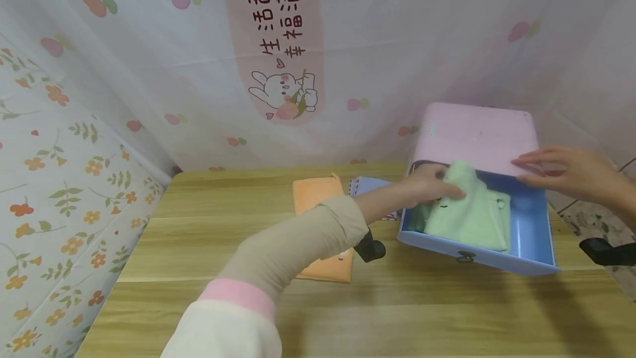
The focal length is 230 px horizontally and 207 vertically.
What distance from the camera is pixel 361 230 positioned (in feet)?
0.85

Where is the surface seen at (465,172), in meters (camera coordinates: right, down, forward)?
(0.221, -0.011, 0.341)

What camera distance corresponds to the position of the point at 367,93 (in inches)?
20.63

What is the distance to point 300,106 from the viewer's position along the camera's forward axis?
545 mm

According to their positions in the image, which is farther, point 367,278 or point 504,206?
point 367,278

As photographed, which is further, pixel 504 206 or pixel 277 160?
pixel 277 160

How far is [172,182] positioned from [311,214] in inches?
23.33

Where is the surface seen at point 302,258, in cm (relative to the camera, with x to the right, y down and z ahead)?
(-1.2, 8.6, 22.8)

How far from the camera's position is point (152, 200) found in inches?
24.26

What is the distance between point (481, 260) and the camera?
34.4 centimetres

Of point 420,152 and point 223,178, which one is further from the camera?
point 223,178

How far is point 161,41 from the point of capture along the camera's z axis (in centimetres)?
40.6

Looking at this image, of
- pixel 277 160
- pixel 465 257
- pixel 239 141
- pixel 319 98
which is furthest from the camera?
pixel 277 160

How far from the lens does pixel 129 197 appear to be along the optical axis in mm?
549

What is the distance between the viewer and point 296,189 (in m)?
0.63

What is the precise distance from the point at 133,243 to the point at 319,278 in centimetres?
45.7

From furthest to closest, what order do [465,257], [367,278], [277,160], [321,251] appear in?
[277,160], [367,278], [465,257], [321,251]

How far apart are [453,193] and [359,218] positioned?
0.16 meters

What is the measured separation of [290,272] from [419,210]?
10.79 inches

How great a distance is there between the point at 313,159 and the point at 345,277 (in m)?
0.36

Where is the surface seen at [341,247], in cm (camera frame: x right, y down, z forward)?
(3.0, 8.4, 26.0)

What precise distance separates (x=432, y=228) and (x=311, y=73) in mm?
397

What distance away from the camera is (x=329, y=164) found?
69.4cm
